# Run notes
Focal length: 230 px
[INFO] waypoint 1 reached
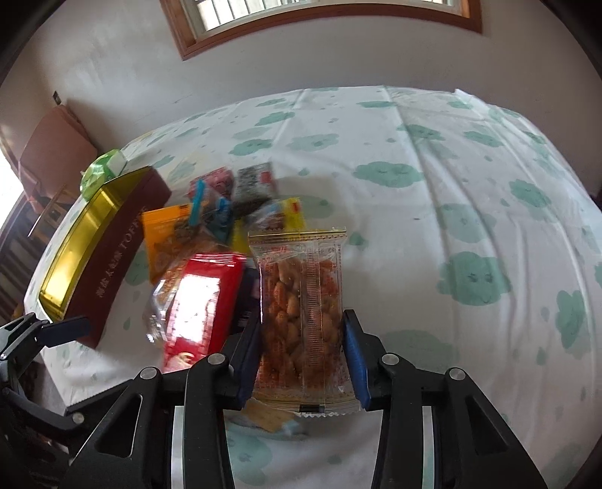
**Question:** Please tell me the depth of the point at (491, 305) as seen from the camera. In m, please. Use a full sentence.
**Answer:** By my estimate, the point at (491, 305) is 0.118 metres from the camera.

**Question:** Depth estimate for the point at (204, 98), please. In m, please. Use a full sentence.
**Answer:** The camera is separated from the point at (204, 98) by 1.046 metres.

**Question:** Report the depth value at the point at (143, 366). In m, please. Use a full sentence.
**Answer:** Relative to the camera, the point at (143, 366) sits at a depth of 0.142 metres.

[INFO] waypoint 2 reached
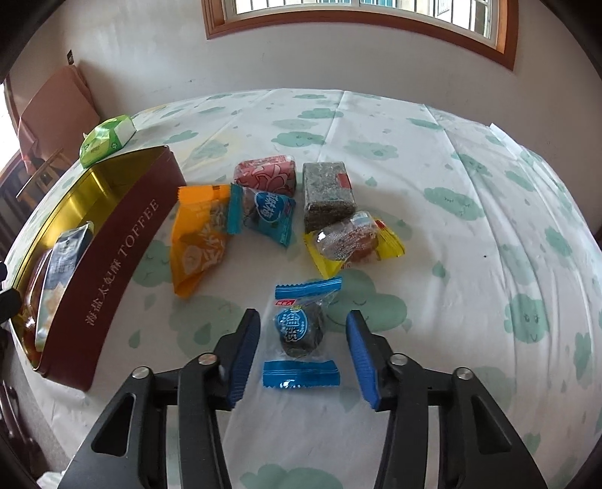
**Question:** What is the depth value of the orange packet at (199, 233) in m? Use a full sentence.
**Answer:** From the lens, the orange packet at (199, 233) is about 0.133 metres away.

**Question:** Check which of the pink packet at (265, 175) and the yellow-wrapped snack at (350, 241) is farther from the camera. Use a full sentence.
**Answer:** Of the pink packet at (265, 175) and the yellow-wrapped snack at (350, 241), the one sitting further away is the pink packet.

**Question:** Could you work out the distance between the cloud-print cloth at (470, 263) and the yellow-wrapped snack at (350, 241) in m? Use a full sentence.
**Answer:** The real-world distance between the cloud-print cloth at (470, 263) and the yellow-wrapped snack at (350, 241) is approximately 0.104 metres.

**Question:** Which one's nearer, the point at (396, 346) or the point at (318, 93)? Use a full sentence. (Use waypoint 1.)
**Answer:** Between the point at (396, 346) and the point at (318, 93), the one more in the foreground is the point at (396, 346).

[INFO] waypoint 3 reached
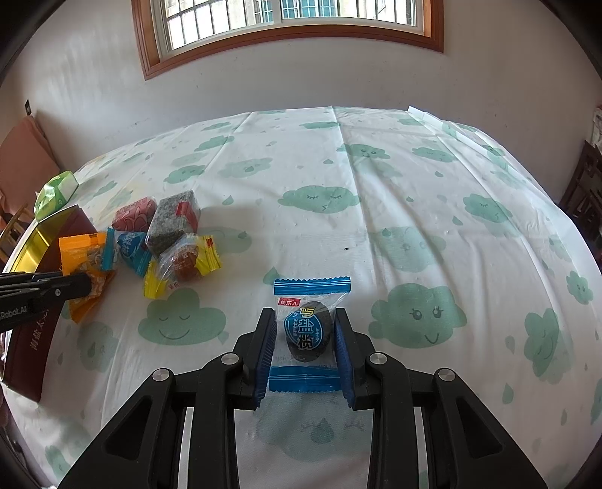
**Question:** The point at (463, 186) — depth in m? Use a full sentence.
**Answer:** The distance between the lens and the point at (463, 186) is 0.211 metres.

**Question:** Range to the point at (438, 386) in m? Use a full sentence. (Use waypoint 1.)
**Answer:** In camera coordinates, the point at (438, 386) has a depth of 0.063 metres.

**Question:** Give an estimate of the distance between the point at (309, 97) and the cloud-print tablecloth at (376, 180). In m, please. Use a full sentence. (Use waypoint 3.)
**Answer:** The vector from the point at (309, 97) to the cloud-print tablecloth at (376, 180) has a length of 0.962 metres.

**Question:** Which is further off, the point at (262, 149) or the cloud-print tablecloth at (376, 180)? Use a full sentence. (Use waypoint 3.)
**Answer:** In terms of distance to the camera, between the point at (262, 149) and the cloud-print tablecloth at (376, 180) the larger belongs to the point at (262, 149).

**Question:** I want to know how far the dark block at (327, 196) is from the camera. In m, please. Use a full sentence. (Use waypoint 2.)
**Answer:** The depth of the dark block at (327, 196) is 0.156 metres.

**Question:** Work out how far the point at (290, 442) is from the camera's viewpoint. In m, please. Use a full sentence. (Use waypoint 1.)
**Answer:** Relative to the camera, the point at (290, 442) sits at a depth of 0.101 metres.

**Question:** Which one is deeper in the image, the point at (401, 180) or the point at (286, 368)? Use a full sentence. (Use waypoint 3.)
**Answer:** Between the point at (286, 368) and the point at (401, 180), the more distant from the lens is the point at (401, 180).

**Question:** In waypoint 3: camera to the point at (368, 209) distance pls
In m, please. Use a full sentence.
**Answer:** The camera sees the point at (368, 209) at a depth of 0.190 metres.

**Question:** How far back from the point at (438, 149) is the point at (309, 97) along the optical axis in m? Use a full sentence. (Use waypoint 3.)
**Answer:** Seen from the camera, the point at (309, 97) lies further off than the point at (438, 149) by about 0.635 metres.

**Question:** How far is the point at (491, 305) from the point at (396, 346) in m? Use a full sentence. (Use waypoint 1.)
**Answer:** The vector from the point at (491, 305) to the point at (396, 346) has a length of 0.078 metres.

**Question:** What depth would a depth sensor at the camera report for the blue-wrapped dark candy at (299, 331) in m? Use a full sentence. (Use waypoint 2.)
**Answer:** Along the camera's viewing axis, the blue-wrapped dark candy at (299, 331) is 0.108 metres out.

